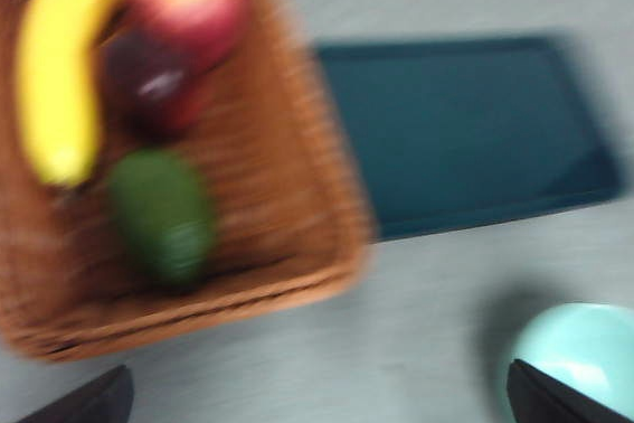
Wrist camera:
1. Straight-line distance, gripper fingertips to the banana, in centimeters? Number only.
25.4
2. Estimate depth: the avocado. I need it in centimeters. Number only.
27.1
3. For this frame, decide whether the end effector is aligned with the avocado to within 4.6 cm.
No.
